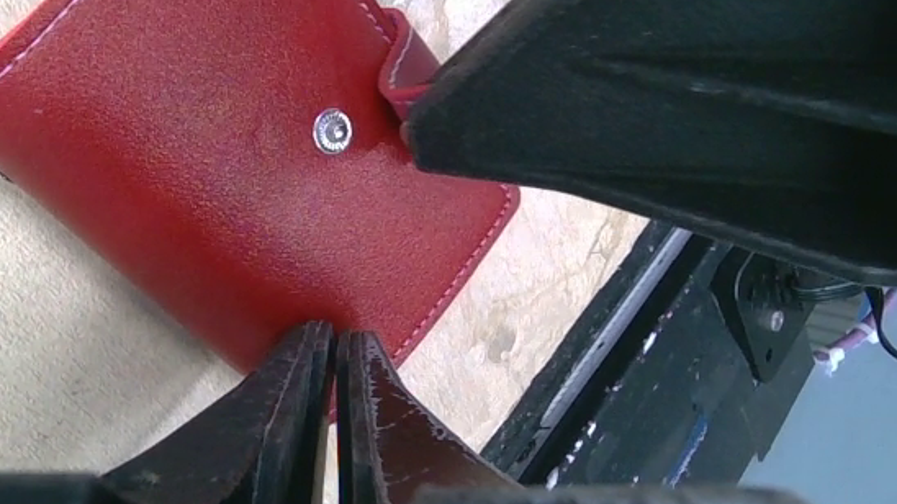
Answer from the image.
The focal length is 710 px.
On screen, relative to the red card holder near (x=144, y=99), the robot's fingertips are lower.
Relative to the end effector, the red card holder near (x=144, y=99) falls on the left.
